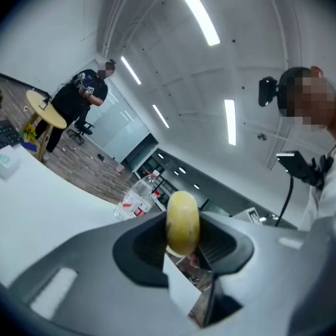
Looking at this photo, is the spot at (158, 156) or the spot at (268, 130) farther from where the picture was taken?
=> The spot at (158, 156).
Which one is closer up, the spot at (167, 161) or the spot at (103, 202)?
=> The spot at (103, 202).
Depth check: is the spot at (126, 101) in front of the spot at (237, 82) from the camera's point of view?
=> Nope.
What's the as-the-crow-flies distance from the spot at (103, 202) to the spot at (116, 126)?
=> 4.68 metres.
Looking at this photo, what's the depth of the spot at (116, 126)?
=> 4.11 metres.
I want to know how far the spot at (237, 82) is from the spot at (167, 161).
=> 4.97 metres.
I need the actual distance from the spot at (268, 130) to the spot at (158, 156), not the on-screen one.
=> 5.26 metres.
